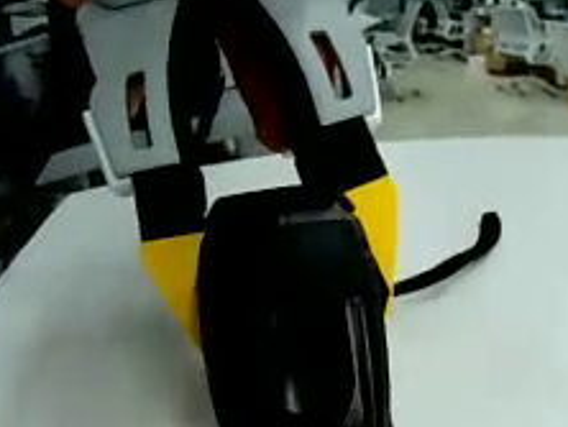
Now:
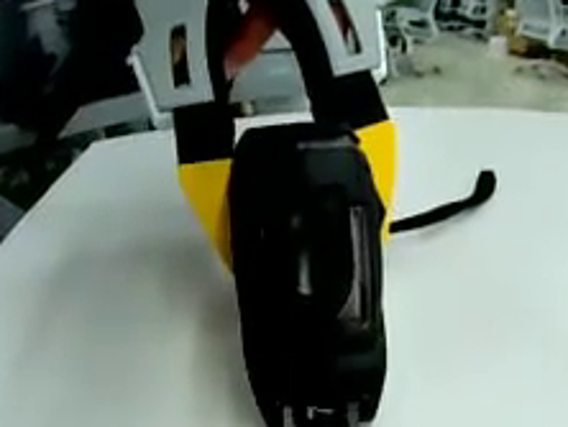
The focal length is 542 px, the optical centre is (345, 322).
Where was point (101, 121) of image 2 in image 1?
[79, 167]
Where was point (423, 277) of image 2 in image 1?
[431, 338]
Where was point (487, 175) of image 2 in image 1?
[490, 217]
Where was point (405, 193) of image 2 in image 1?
[406, 253]
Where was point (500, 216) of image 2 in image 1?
[505, 258]
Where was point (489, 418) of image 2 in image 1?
out of view
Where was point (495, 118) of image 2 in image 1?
[489, 148]
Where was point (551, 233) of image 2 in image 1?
[564, 279]
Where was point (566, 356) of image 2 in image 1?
out of view
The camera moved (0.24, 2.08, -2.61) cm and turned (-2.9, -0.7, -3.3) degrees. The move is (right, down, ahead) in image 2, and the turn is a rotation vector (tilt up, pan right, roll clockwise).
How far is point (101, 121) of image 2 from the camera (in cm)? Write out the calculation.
Same point in image 1: (79, 167)
Lens distortion: too large to triangulate
Estimated depth: about 95.2 cm
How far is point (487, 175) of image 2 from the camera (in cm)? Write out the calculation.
Same point in image 1: (490, 217)
Lens distortion: too large to triangulate
Estimated depth: about 33.3 cm
